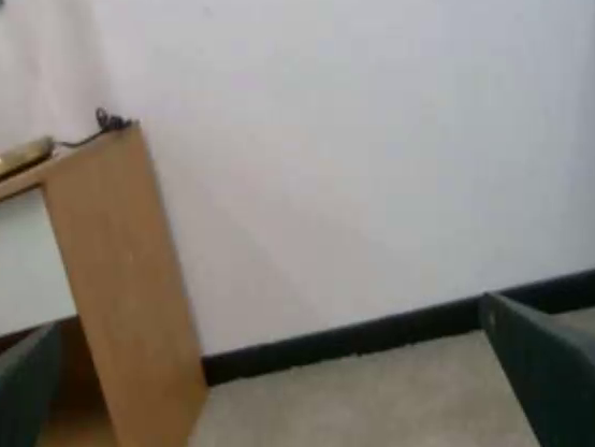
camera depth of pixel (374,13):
88cm.
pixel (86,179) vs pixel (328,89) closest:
Pixel (86,179).
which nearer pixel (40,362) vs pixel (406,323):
Pixel (40,362).
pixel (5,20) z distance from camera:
97cm.
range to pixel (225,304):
103cm.
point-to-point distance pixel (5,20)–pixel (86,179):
40cm.
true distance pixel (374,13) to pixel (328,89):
11cm.
